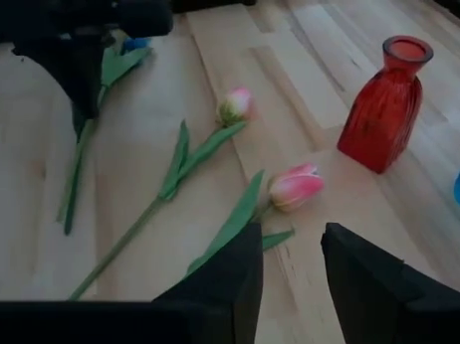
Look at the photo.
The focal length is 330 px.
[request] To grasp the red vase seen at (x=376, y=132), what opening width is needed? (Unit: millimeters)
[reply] Maybe 53 millimeters.
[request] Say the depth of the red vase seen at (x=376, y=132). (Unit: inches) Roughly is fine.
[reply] It's roughly 11 inches from the lens.
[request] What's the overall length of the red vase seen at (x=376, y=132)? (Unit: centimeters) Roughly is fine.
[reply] It's 11 centimeters long.
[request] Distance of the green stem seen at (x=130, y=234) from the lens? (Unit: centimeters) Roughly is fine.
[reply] About 27 centimeters from the camera.
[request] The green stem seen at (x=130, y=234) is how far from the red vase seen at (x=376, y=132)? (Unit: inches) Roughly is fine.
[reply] Best guess: 9 inches.
